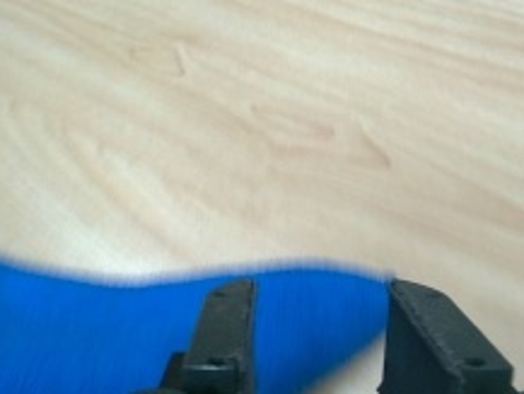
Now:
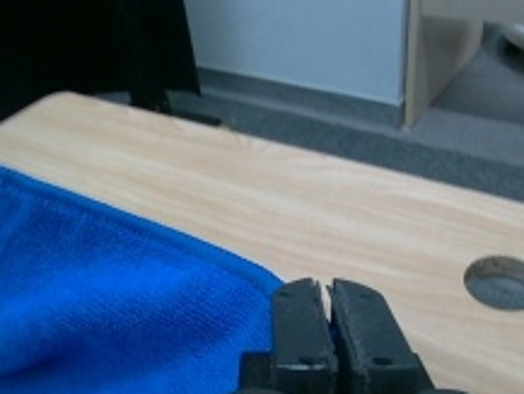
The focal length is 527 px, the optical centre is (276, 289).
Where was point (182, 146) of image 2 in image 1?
out of view
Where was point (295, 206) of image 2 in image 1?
out of view
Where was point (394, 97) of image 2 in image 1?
out of view
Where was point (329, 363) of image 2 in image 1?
on the gripper
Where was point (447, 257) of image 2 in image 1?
out of view
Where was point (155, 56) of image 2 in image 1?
out of view
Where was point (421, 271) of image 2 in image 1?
out of view
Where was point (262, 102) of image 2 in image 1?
out of view
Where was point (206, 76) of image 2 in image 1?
out of view
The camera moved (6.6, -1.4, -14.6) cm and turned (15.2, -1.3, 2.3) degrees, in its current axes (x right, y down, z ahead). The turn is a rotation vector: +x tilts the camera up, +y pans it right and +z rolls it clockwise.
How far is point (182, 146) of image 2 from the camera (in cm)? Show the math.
Same point in image 1: out of view, so can't triangulate
Estimated depth ~ 50.2 cm
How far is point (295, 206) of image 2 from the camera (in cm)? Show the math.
Same point in image 1: out of view, so can't triangulate
Estimated depth ~ 41.6 cm
